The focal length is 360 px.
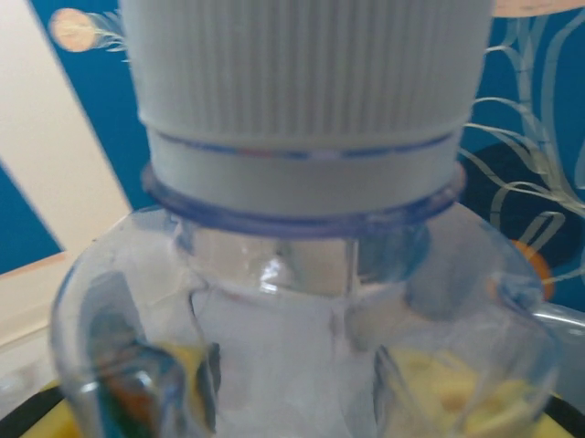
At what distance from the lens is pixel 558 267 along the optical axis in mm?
264

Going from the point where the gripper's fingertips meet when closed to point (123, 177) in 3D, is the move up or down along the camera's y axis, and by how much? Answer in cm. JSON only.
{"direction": "up", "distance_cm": 10.1}

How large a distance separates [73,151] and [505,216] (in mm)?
557

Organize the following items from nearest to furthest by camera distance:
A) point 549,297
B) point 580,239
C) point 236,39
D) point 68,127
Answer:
point 236,39
point 580,239
point 549,297
point 68,127

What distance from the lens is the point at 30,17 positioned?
42.7 cm

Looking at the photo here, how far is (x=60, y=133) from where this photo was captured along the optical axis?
50.6 centimetres

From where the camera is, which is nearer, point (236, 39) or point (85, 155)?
point (236, 39)

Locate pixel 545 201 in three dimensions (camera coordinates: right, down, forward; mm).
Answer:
(182, -13, 254)

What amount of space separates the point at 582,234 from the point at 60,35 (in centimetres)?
58.2

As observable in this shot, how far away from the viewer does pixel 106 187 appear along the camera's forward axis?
0.577m

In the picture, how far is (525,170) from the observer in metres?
0.259

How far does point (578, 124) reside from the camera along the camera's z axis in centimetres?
21.8

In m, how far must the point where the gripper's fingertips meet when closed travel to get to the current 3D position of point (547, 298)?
0.277

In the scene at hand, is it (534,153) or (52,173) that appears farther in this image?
(52,173)

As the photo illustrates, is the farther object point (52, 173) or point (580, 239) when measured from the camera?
point (52, 173)

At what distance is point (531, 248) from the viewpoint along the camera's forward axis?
27.8 centimetres

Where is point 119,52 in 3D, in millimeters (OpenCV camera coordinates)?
(-235, -229, 488)

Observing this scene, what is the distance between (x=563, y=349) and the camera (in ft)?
0.810

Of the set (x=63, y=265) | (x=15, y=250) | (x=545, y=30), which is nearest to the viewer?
(x=545, y=30)

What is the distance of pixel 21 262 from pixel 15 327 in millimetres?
141

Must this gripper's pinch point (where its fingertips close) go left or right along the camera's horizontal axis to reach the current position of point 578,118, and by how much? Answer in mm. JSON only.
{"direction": "right", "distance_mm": 174}

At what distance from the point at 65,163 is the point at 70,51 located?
6.27 inches

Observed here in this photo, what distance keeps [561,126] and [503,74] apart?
0.173 ft

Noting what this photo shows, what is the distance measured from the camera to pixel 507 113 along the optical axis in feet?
0.836

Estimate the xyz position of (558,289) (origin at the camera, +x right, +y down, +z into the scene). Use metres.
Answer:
(0.204, 0.054, 0.271)

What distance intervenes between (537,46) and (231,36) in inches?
7.84

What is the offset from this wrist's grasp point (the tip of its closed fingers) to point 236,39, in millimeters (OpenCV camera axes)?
(-22, -103, 43)
